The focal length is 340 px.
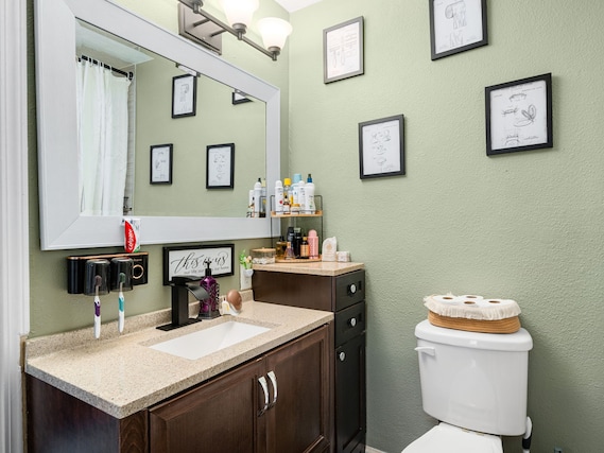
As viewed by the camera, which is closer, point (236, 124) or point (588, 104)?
point (588, 104)

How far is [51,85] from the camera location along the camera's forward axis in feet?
3.70

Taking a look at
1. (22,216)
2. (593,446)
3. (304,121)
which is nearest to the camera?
(22,216)

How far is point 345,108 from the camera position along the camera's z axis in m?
1.94

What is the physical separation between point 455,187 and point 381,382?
1080mm

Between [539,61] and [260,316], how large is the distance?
1.62 m

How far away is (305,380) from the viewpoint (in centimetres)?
139

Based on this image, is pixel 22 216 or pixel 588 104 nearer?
pixel 22 216

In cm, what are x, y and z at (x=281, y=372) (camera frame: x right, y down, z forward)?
(-7, 53, 126)

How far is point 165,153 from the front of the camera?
149 cm

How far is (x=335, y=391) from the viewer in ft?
5.22

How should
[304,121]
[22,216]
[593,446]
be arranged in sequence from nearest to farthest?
[22,216], [593,446], [304,121]

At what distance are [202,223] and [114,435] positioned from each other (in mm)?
948

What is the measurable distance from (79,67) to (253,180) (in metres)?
0.92

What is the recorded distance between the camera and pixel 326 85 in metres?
2.01

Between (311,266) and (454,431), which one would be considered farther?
(311,266)

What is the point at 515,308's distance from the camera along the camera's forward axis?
1.35 meters

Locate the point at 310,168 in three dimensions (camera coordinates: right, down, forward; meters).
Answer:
(0.05, -0.35, 2.07)

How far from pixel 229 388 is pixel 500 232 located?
128 cm

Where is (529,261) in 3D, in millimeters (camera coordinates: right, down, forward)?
(976, 150, 1441)

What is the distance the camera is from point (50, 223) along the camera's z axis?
1.11 meters

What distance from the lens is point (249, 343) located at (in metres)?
1.18

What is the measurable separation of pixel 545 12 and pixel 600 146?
61 centimetres
